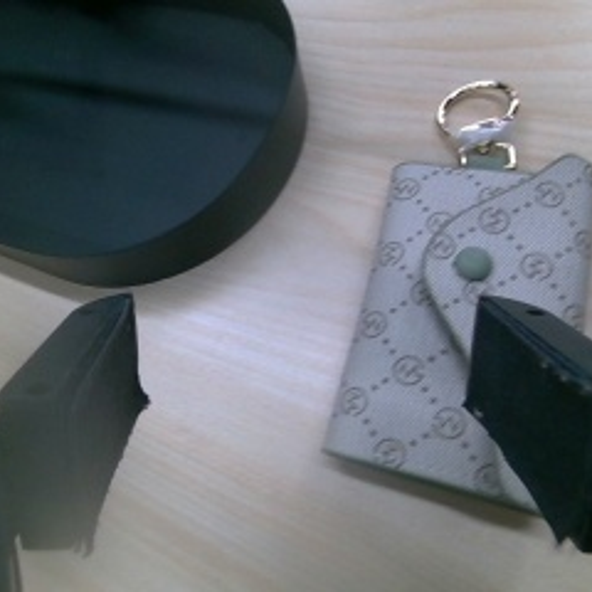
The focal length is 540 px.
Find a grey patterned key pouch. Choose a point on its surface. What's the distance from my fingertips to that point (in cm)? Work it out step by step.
Where the fingertips would meet: pixel (298, 326), depth ≈ 11.2 cm
Grey patterned key pouch: pixel (487, 228), depth ≈ 15.9 cm
Ahead = object depth - fingertip depth = 15.9 - 11.2 = 4.7 cm
Right of the fingertips ≈ 6.0 cm
Down from the fingertips ≈ -2.7 cm
Straight-line distance = √(ahead² + right² + down²) = √(4.7² + 6.0² + (-2.7)²) = 8.1 cm
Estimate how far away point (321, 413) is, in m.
0.178
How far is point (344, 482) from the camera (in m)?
0.169
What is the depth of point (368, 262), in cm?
19.4
